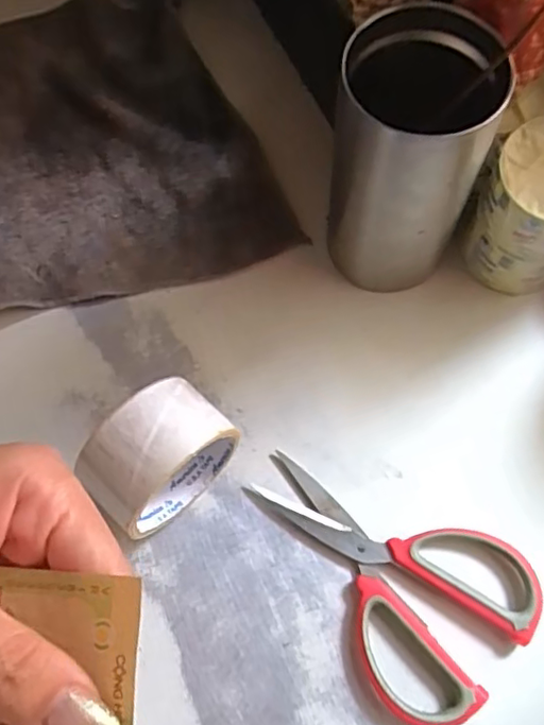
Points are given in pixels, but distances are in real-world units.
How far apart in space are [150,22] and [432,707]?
0.538 metres

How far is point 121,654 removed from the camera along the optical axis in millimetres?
160

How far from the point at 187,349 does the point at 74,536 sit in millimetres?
283

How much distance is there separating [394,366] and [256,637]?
0.656 ft

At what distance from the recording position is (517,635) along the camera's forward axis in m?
0.367

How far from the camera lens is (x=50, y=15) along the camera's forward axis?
0.549 meters

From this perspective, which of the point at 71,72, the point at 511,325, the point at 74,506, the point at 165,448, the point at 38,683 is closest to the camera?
the point at 38,683

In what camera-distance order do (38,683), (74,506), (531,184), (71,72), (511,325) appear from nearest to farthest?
(38,683) → (74,506) → (531,184) → (511,325) → (71,72)

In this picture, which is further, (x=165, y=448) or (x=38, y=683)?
(x=165, y=448)

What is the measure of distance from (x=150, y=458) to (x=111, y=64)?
0.349m

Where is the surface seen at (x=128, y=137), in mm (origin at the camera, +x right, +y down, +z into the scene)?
(-111, -174, 511)

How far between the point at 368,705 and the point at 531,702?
0.097 meters

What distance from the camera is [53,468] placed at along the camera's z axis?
0.592ft

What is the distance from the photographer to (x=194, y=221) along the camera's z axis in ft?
1.600

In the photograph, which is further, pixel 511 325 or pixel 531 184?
pixel 511 325

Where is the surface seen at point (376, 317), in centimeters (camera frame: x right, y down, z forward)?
(7.4, -3.1, 45.9)

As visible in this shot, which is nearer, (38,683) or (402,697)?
(38,683)

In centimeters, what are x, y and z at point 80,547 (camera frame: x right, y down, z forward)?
(-5.2, 5.0, 17.4)

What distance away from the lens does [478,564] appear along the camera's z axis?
39.1cm

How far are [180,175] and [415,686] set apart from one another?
0.384 meters

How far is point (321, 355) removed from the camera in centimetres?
45.2

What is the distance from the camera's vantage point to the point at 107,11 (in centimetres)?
54.5

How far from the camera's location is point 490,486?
41.2cm
